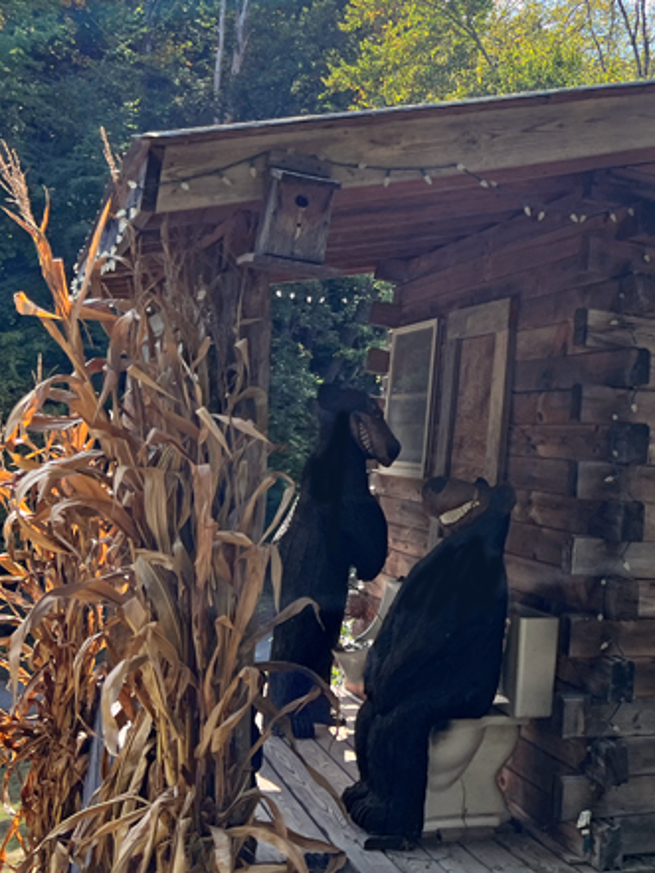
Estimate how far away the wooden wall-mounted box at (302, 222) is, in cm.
302.1
